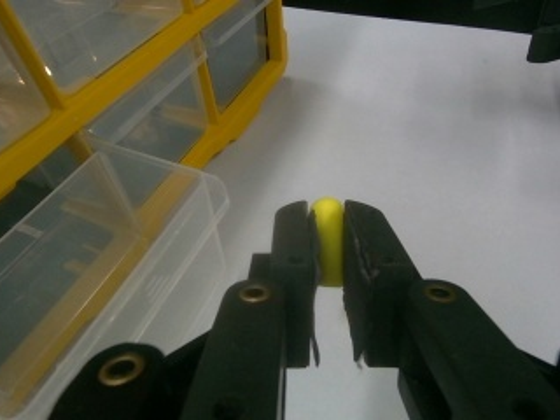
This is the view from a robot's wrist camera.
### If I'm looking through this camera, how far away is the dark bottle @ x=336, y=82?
Dark bottle not visible

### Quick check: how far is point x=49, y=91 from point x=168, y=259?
10.8 centimetres

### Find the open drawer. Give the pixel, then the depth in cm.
x=67, y=280, 21.3 centimetres

